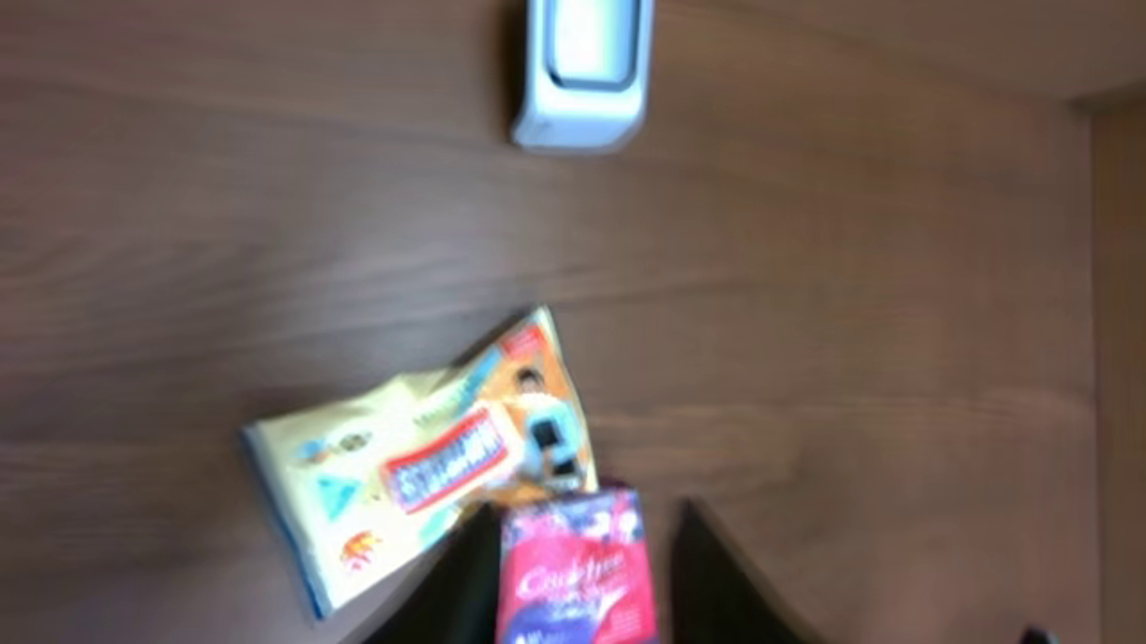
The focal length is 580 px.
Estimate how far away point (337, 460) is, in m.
0.370
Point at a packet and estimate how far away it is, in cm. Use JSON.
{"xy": [459, 437], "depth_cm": 38.9}
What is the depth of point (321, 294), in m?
0.393
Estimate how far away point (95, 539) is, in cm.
34.1
